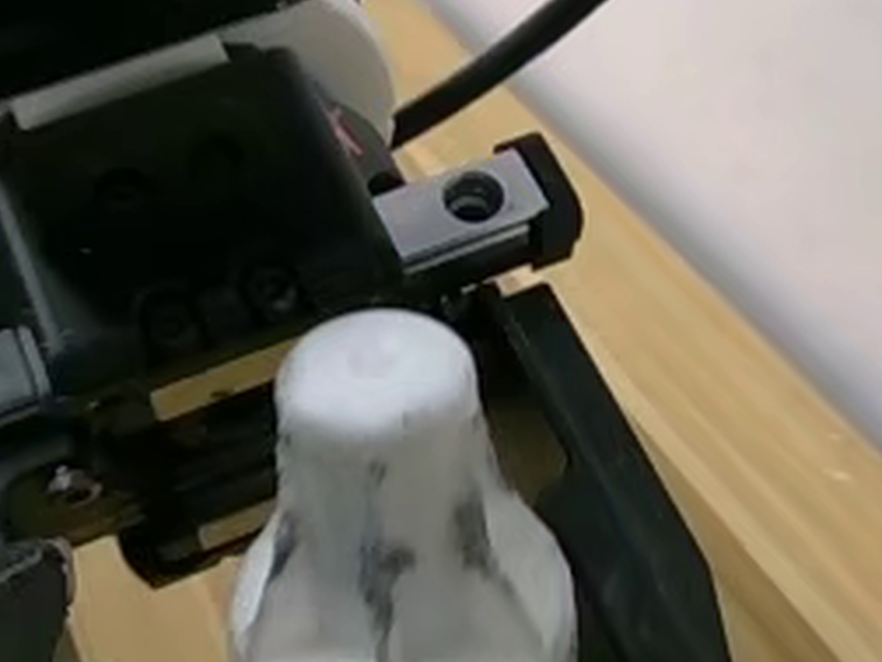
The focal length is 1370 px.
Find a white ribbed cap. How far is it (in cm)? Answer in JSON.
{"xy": [400, 537], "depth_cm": 9.5}
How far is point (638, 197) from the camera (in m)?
0.51
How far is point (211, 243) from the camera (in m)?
0.13
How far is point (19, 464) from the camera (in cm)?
13.3
